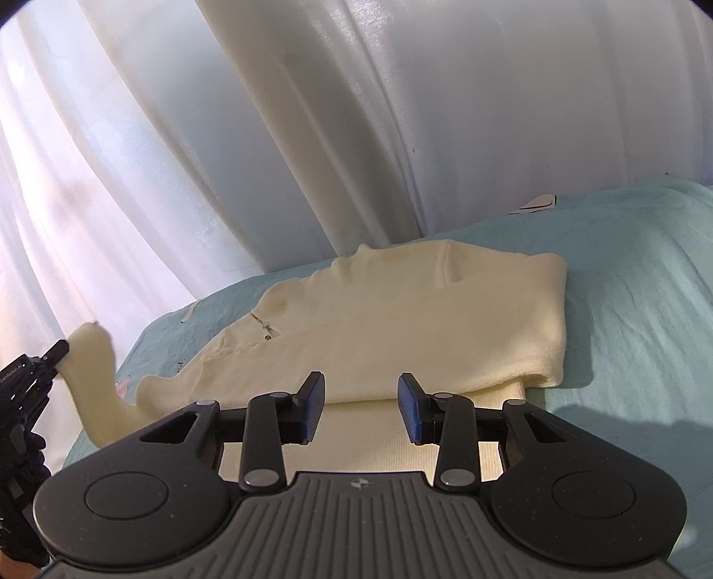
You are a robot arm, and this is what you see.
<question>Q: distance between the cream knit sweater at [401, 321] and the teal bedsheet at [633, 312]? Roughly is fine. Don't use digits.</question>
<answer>twenty centimetres</answer>
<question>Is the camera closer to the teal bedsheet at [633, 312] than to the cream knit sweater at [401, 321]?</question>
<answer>yes</answer>
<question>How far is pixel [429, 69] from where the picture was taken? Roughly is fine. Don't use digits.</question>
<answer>thirty-three centimetres</answer>
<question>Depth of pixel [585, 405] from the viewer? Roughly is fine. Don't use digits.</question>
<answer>seventeen centimetres</answer>
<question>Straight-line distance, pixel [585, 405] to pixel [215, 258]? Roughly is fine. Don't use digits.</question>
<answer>sixty centimetres</answer>
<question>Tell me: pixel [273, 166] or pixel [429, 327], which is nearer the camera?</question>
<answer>pixel [429, 327]</answer>
